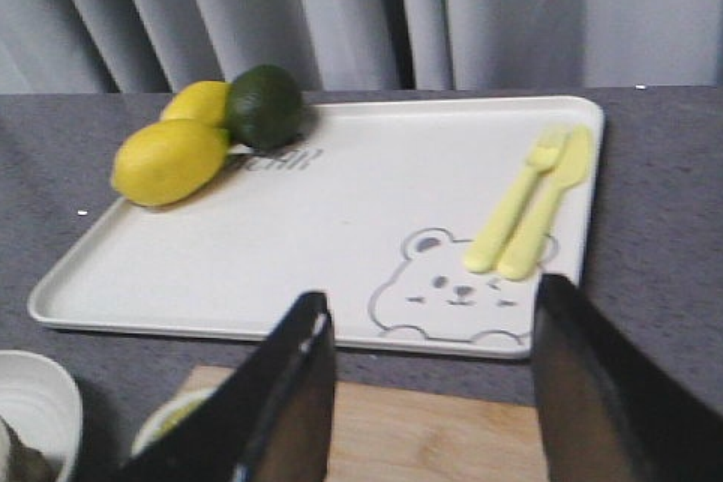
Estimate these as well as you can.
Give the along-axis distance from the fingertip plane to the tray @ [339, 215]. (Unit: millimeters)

390

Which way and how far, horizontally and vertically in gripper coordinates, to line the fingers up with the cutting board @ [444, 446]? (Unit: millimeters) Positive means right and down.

5, 190

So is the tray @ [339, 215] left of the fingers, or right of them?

left

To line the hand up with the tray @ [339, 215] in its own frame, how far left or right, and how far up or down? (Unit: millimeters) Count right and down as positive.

-68, 174

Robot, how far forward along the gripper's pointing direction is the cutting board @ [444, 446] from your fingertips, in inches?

7.1

